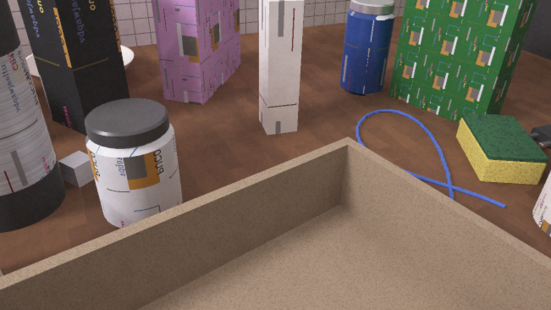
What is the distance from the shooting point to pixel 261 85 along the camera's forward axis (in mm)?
539

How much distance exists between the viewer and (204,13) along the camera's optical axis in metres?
0.567

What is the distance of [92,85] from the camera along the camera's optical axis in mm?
513

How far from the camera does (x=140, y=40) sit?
81.4 cm

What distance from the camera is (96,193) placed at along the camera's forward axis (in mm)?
443

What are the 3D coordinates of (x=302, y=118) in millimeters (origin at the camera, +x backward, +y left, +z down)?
(-590, -39, -52)

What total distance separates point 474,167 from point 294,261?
0.262m

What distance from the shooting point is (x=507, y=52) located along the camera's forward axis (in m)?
0.510

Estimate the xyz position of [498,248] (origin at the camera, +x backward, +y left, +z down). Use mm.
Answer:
(-293, -158, 66)

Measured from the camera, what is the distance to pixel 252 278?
349 mm

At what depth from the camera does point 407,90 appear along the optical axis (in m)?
0.630

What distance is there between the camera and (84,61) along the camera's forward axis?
1.621ft

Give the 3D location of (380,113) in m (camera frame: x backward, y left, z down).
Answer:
(-0.609, -0.154, -0.061)
